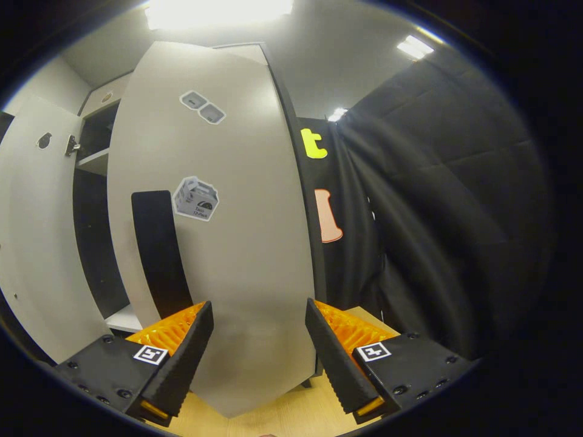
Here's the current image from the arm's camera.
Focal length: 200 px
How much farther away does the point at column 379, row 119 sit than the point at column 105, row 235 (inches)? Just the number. 19.5
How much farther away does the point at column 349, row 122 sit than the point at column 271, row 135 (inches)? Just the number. 30.0
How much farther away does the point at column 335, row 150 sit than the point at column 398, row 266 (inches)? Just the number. 7.2
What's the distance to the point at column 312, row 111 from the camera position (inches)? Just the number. 47.8
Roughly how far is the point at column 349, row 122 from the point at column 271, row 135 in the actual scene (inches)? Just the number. 39.7
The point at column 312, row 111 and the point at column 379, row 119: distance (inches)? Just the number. 22.7
